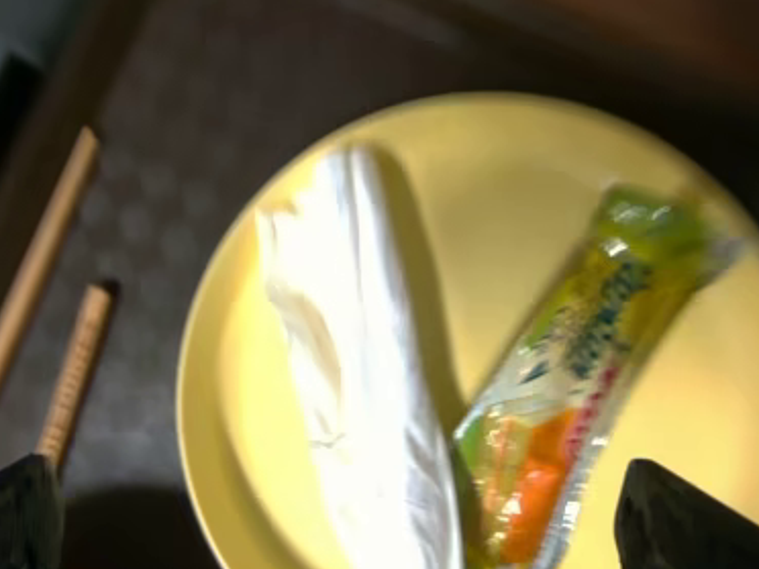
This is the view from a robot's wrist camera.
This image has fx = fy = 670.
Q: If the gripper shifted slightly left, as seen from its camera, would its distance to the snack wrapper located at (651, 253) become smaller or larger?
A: larger
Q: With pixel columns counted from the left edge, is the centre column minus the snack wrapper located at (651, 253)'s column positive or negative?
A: negative
